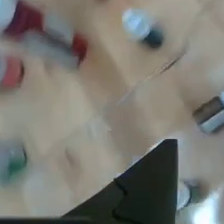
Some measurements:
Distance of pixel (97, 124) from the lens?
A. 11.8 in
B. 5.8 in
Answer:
A. 11.8 in
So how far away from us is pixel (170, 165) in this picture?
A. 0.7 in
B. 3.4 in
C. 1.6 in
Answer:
B. 3.4 in
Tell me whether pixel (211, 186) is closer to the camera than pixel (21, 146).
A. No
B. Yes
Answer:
B. Yes
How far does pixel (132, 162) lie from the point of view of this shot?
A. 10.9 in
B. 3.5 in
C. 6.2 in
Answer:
A. 10.9 in
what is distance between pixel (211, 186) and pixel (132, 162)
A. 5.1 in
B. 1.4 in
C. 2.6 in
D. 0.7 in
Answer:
C. 2.6 in
